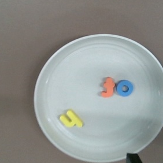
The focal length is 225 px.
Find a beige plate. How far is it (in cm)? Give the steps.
Pixel: (81, 61)
Endpoints: (102, 34), (102, 162)
Span in the image = 162 - 34 = 128 px
Real span ≈ 20.0 cm
Depth = focal length × real span / span in the image = 225 × 20.0 / 128 = 35.2 cm
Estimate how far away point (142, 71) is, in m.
0.331
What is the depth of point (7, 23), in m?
0.331
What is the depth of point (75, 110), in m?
0.354
